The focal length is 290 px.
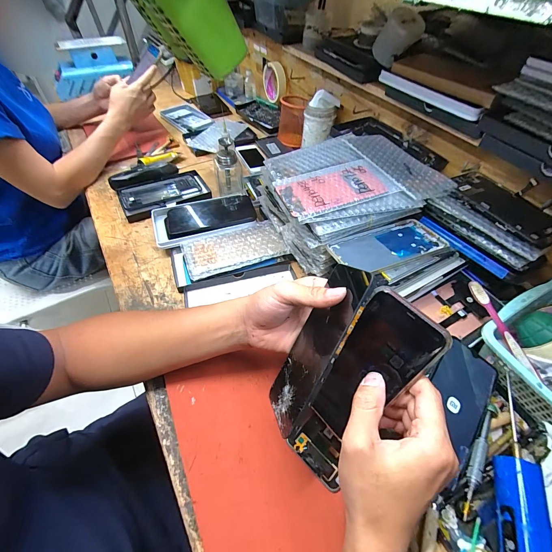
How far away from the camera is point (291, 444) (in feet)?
1.067

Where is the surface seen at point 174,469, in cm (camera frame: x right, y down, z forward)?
(-11.1, 21.2, 31.2)

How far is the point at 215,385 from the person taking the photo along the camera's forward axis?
14.44 inches

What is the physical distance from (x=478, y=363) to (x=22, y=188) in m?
0.798

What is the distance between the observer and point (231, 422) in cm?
34.1

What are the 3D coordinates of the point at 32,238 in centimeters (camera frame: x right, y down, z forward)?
(-56.8, -8.9, 66.6)

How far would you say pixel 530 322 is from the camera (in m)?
0.354

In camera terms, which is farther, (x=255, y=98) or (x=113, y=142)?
(x=255, y=98)

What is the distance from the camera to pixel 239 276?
0.474 metres

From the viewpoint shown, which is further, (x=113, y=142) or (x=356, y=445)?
(x=113, y=142)

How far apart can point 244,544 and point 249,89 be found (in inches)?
40.74

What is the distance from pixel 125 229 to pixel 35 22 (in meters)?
0.675

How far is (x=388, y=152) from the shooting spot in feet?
1.495

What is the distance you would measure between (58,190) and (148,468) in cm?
53.7

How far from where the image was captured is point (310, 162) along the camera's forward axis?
1.516ft

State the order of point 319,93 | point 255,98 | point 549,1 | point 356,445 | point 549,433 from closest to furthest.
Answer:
point 549,1, point 356,445, point 549,433, point 319,93, point 255,98

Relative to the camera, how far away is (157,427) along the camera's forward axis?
0.338m

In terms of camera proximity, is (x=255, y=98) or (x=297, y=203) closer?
(x=297, y=203)

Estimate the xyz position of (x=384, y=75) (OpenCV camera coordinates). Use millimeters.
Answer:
(169, -312, 443)

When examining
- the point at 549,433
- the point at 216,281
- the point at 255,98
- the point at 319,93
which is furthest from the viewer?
the point at 255,98

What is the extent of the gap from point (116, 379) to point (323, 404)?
244mm

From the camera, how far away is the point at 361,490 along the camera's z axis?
0.690ft

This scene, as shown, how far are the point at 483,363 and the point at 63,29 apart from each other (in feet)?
6.019
